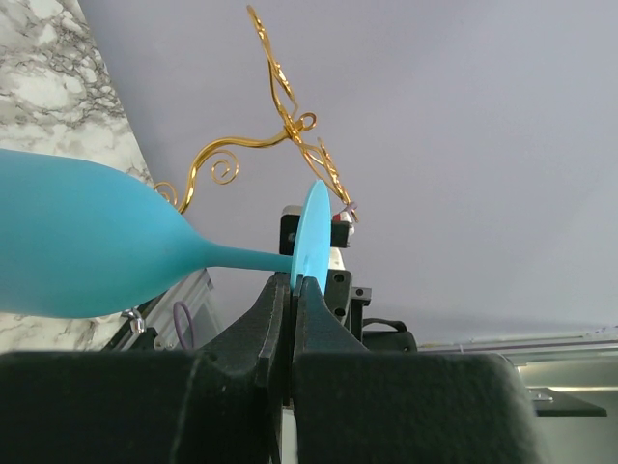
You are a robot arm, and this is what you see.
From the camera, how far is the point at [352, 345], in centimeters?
8.0
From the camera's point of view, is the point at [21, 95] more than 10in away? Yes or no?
Yes
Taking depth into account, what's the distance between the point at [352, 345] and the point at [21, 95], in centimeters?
55.5
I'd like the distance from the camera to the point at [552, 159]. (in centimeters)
58.8
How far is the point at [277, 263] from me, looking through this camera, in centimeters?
15.0
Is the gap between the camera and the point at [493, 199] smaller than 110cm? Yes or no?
Yes
